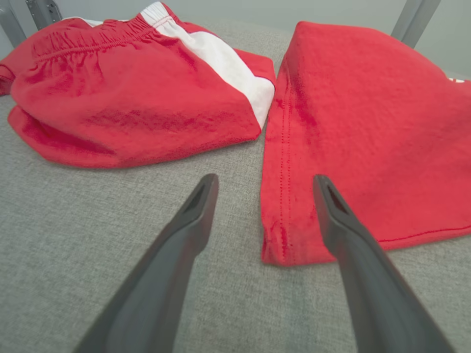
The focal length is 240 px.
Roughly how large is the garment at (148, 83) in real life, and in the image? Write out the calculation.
Real size ≈ 18.1 cm
Edges: (12, 109), (271, 61)
Apparent size = √((271 - 12)² + (109 - 61)²) = 263 px
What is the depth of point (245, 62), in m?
0.192
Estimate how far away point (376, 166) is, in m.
0.156
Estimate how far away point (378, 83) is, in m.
0.182
